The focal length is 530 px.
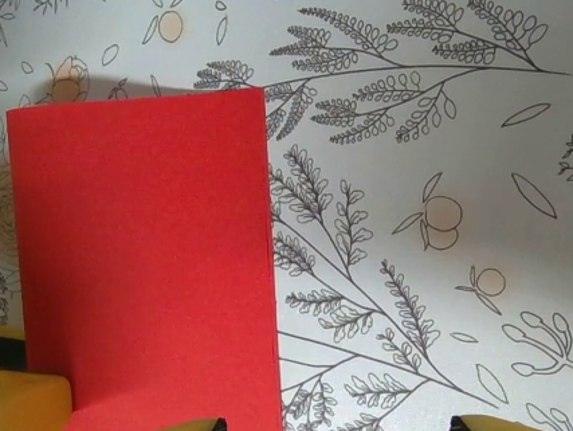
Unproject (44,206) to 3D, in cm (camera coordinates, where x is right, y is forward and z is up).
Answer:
(-7.9, 18.0, 0.3)

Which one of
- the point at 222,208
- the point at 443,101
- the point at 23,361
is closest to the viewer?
the point at 443,101

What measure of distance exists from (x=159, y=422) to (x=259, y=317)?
0.051 m

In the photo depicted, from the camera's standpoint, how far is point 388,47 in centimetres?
13.2

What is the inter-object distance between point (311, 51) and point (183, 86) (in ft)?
0.143

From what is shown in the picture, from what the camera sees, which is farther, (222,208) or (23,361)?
(23,361)

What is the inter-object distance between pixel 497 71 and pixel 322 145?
48 millimetres

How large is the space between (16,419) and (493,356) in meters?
0.130

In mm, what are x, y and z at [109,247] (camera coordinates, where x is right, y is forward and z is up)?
(-56, 172, -10)

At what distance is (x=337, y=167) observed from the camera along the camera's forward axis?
141 mm

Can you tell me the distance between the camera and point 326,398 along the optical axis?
0.147m

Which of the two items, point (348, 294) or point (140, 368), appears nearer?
point (348, 294)

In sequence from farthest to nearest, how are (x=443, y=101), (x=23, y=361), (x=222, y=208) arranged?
(x=23, y=361) > (x=222, y=208) > (x=443, y=101)

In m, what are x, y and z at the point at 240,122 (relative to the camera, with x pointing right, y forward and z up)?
(-0.013, 0.153, 0.026)

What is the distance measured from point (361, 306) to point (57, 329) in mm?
106

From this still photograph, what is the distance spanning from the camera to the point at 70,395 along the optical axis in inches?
7.01

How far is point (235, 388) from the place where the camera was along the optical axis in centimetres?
15.9

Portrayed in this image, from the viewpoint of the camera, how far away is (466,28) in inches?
4.82

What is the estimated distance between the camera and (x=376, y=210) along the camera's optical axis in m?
0.136

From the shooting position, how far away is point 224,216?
157mm

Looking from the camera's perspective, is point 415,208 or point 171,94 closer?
point 415,208

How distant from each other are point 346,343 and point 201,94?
0.083 m

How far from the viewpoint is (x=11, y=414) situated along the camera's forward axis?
14.7 centimetres
